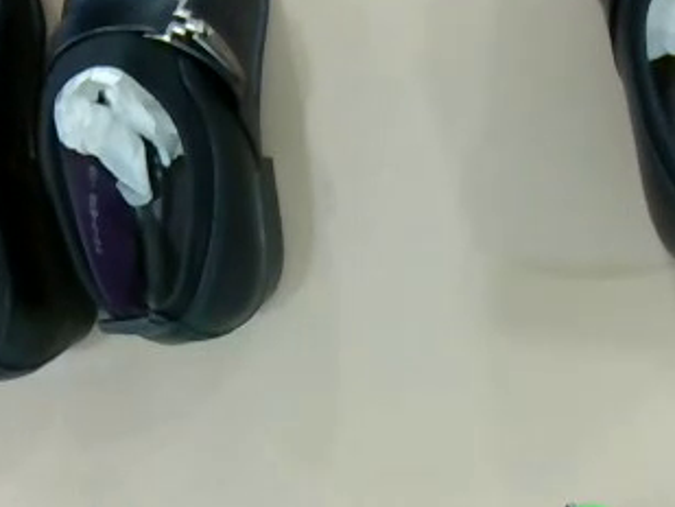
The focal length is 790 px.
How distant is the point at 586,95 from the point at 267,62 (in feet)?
0.485

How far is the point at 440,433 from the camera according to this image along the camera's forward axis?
14.68 inches

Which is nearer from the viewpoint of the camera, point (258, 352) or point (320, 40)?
point (320, 40)

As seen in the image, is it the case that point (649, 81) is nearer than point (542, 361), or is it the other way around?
point (649, 81)

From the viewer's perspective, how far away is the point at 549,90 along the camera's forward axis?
33.9 cm

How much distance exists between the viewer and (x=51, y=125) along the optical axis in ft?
0.994

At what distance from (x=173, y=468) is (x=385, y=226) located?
0.579ft

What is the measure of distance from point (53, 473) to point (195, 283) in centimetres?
21.1

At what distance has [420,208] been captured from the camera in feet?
1.185

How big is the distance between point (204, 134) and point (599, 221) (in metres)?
0.175

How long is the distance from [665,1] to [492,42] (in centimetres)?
10.8

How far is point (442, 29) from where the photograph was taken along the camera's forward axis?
1.139 ft

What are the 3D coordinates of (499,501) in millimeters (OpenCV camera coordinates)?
(79, 120, 370)

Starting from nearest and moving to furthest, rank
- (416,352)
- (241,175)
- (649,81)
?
1. (649,81)
2. (241,175)
3. (416,352)

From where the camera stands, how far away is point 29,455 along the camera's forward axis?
0.440m

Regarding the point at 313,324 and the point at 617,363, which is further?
the point at 313,324

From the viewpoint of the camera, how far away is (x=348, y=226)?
37.1 cm

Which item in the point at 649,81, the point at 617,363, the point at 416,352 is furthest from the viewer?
the point at 416,352

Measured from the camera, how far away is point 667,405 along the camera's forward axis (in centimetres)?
34.2

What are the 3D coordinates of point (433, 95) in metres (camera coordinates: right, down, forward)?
(0.043, -0.072, 0.352)

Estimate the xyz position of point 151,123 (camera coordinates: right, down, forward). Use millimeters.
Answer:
(-80, -57, 337)

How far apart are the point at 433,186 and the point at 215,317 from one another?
0.381 ft

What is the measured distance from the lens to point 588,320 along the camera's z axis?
1.141 ft
